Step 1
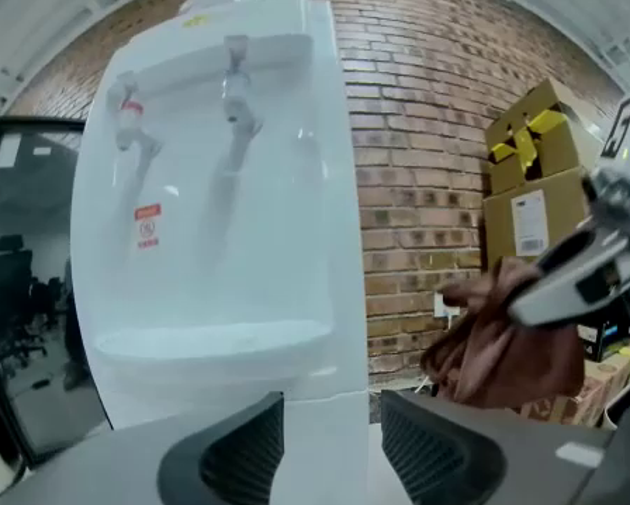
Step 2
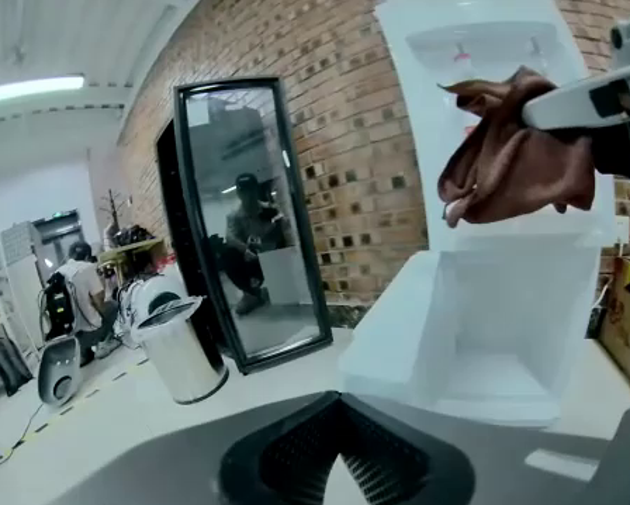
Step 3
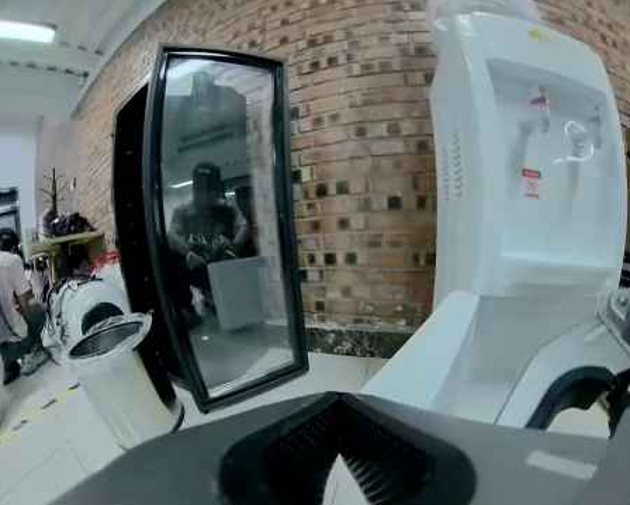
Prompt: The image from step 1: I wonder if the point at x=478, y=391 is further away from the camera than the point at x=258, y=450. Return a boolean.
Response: true

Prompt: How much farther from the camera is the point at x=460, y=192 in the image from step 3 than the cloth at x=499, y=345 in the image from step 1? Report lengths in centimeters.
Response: 20.0 cm

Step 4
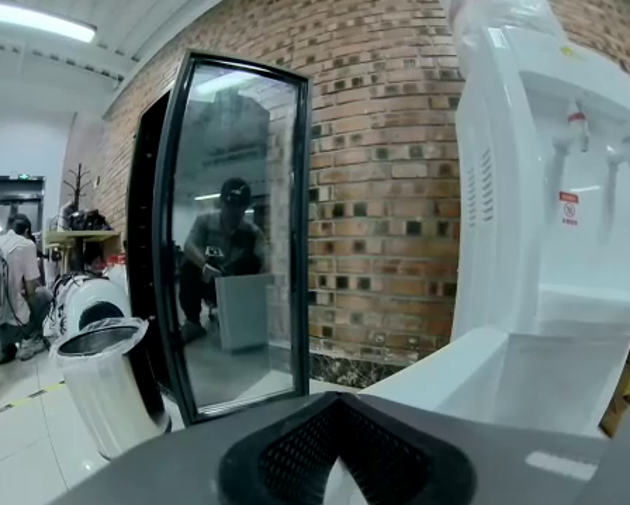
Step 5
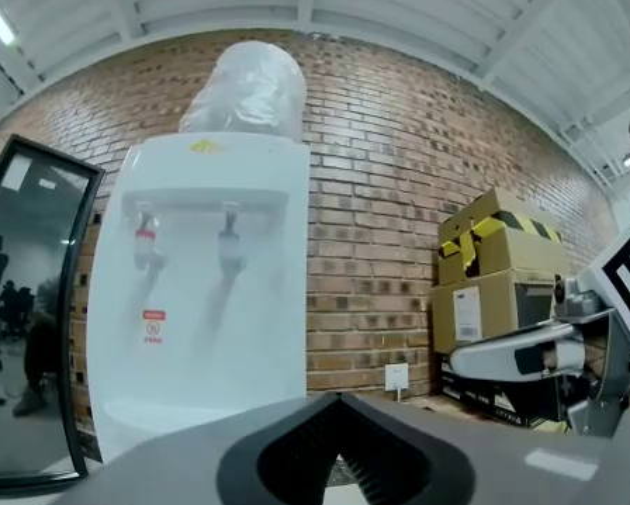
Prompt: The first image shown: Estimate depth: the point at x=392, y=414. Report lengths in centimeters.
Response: approximately 7.0 cm

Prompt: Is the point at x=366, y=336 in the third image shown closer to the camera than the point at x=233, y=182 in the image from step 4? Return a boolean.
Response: false

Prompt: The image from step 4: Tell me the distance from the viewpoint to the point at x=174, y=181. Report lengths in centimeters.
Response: approximately 44.9 cm

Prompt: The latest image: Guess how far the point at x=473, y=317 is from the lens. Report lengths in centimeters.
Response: approximately 46.8 cm

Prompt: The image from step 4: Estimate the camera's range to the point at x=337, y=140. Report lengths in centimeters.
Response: approximately 70.4 cm

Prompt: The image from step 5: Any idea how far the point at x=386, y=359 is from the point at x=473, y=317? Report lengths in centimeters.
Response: approximately 30.7 cm

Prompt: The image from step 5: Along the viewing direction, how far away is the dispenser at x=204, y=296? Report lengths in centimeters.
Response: approximately 25.9 cm

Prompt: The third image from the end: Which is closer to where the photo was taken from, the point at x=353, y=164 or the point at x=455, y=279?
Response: the point at x=455, y=279

